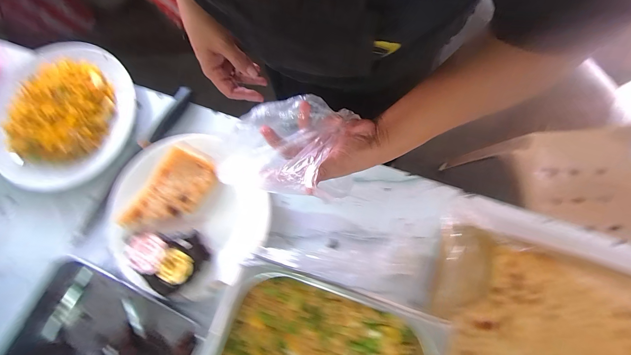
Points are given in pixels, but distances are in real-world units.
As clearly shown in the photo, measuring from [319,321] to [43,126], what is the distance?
1.772 feet

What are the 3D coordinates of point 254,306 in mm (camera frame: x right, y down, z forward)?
(-84, 179, 368)

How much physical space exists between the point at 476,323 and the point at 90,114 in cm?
68.6

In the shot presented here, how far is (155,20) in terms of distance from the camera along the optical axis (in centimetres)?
141.5

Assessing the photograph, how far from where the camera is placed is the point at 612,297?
36.6cm

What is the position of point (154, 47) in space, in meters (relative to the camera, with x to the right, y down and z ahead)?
(-0.865, -0.701, 1.428)

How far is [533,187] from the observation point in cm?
70.4

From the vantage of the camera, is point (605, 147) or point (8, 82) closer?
point (8, 82)

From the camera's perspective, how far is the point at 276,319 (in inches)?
14.25

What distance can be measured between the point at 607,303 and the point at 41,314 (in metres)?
0.811

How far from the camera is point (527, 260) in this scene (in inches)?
15.00

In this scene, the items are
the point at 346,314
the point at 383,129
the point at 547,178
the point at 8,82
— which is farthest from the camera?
the point at 547,178

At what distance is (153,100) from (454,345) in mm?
619

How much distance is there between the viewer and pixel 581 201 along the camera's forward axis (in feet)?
2.333

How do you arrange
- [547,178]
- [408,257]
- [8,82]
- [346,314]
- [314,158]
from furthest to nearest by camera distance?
[547,178], [8,82], [408,257], [346,314], [314,158]

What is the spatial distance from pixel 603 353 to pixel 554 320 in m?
0.075

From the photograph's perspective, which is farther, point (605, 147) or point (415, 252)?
point (605, 147)

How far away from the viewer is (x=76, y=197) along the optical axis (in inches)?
17.07

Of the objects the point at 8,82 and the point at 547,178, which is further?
the point at 547,178

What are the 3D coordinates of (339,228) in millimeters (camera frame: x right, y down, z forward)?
(39, 84, 435)

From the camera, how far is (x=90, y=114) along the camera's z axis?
44.7 cm

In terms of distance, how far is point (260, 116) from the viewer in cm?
30.7

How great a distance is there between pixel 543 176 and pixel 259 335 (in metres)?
0.809
